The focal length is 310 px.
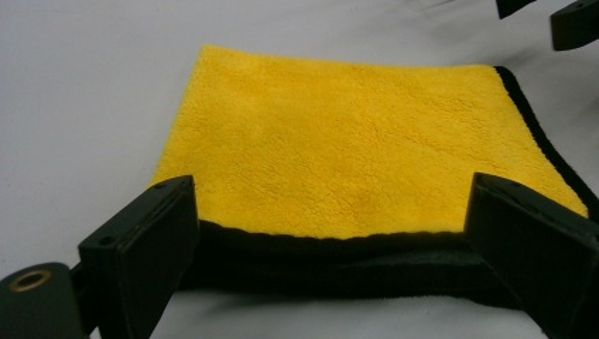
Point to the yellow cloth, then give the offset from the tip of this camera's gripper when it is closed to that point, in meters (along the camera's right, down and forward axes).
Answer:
[346, 154], offset (0.016, -0.016, 0.052)

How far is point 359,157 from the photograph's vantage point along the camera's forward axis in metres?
0.165

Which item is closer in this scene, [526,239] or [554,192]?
[526,239]

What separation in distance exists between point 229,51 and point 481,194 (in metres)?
0.189

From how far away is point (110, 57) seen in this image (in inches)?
8.62

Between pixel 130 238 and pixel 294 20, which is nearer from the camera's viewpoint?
pixel 130 238

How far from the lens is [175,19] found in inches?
10.15

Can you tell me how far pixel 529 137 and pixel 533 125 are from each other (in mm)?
17

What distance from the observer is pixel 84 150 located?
0.168 m

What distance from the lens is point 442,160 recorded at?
16.8 cm

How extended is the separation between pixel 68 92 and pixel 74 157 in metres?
0.058

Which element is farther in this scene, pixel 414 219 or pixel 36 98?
pixel 36 98

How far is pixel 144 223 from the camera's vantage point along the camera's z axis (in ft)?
0.222

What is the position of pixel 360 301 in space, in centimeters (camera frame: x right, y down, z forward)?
(2.6, 5.7, 13.2)

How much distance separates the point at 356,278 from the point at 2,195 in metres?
0.173

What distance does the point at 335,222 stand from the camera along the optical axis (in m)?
0.141

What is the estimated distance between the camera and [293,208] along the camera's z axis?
0.144 meters

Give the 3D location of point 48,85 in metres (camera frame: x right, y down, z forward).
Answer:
(-0.162, -0.054, 0.196)
